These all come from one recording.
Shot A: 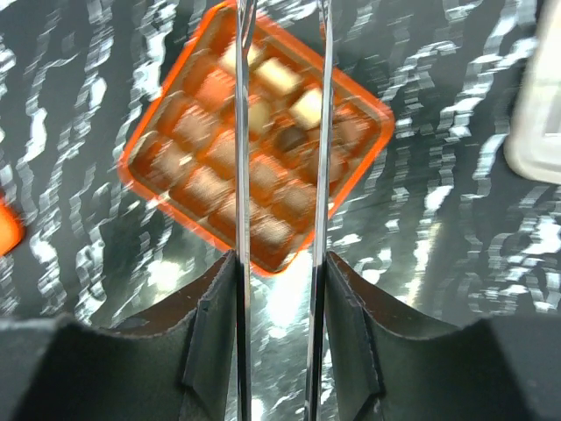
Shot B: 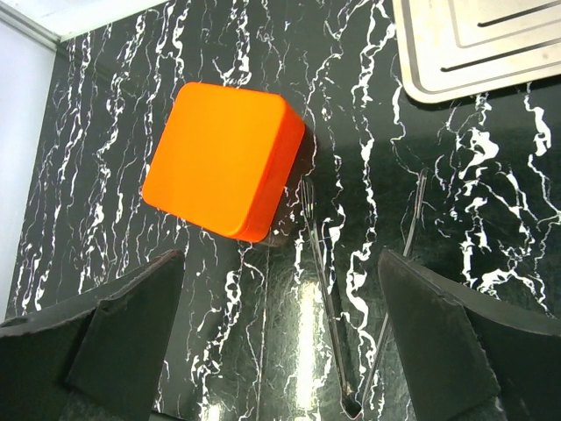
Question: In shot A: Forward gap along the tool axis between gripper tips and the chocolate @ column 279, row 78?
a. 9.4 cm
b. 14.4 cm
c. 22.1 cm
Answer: c

